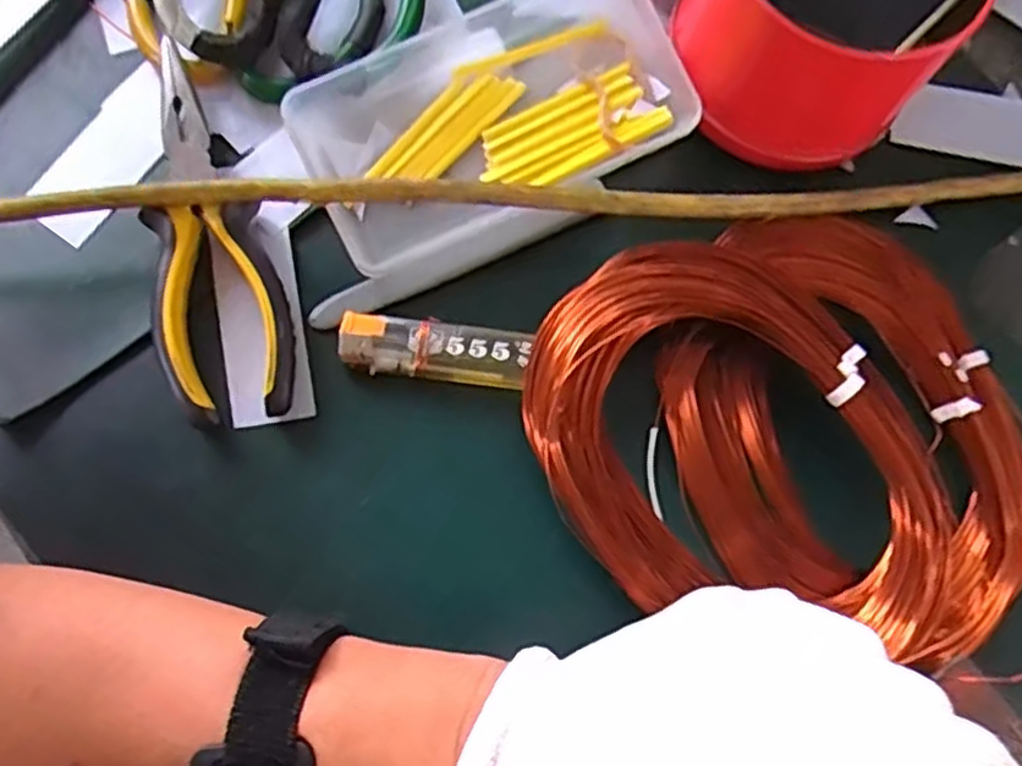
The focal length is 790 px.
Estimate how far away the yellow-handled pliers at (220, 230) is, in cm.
31.7
